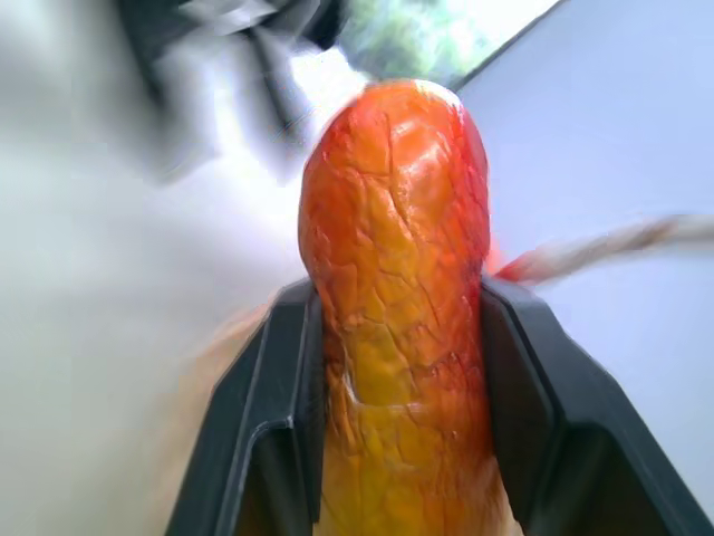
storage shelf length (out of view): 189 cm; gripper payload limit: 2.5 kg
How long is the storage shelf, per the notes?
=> The storage shelf is 189 cm long.
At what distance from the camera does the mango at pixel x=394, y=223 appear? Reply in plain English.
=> Depth: 7.3 cm.
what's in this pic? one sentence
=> A close-up of dark gripper jaws holding a wrinkled yellow, orange and red item against a pale, blurry background.
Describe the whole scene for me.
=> Two dark gripper jaws are closed around a wrinkled, elongated item that shades from yellow to orange and red. The background is badly blurred, with pale surfaces, some dark shapes at the upper left and a patch of green at the top. A thin pale strand with a reddish end comes in from the right.
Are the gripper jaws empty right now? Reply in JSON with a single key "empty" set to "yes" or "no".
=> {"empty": "no"}
